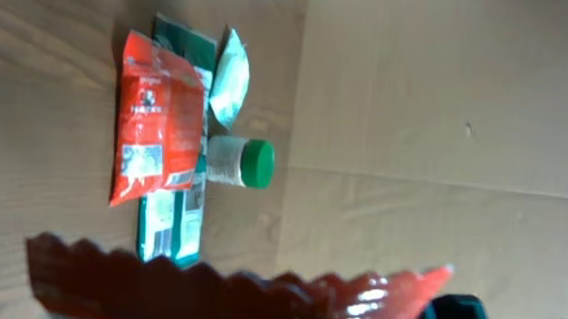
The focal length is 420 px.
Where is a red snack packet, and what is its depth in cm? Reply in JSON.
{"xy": [161, 86], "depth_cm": 40.9}
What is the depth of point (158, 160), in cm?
42.7
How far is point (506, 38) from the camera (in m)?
0.80
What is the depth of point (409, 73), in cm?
87.2
